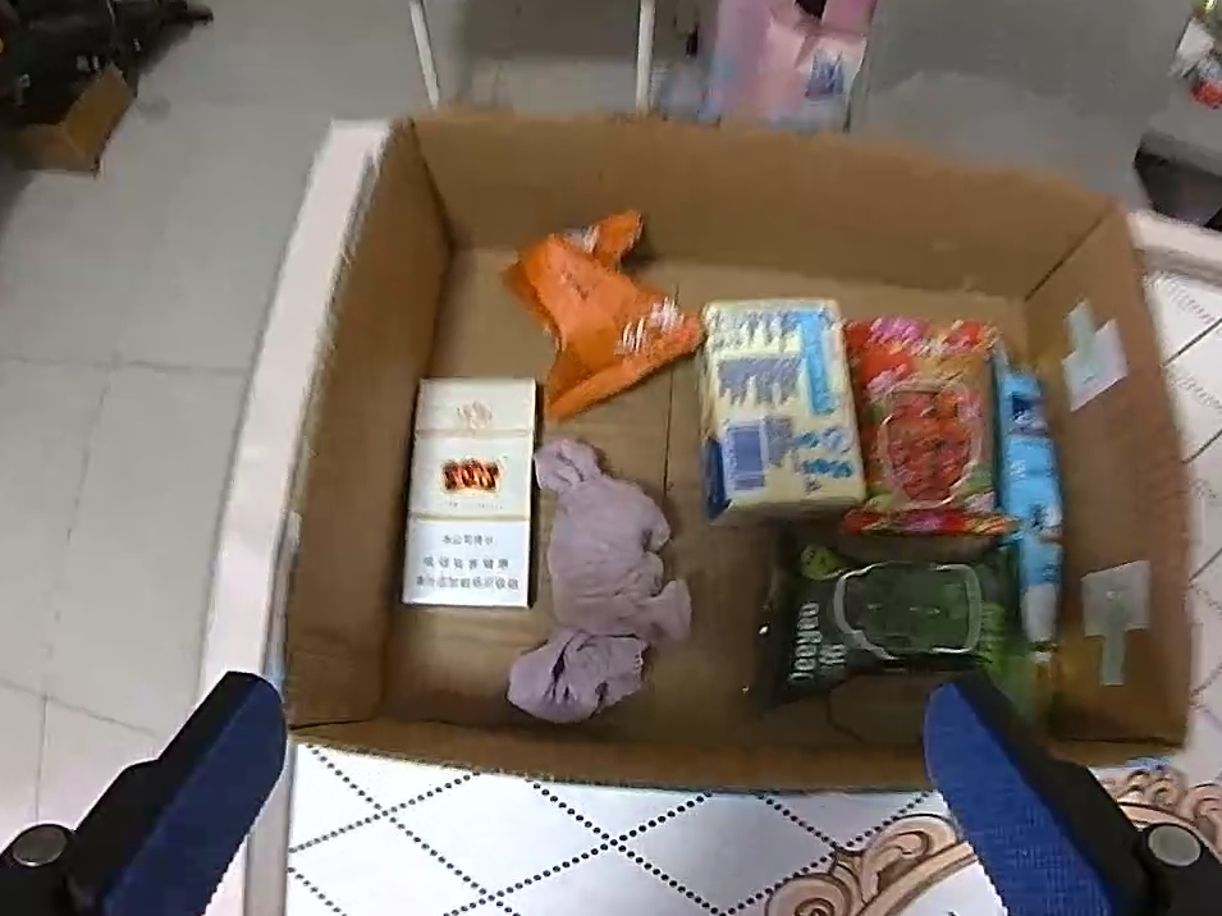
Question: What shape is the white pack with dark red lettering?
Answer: A rectangle

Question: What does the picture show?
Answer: An open cardboard box on a patterned surface holds several packets, a crumpled mauve item and a blue tube, with two gripper fingers at the bottom of the view.

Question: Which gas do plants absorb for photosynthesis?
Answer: Carbon dioxide

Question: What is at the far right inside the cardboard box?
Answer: A light blue tube

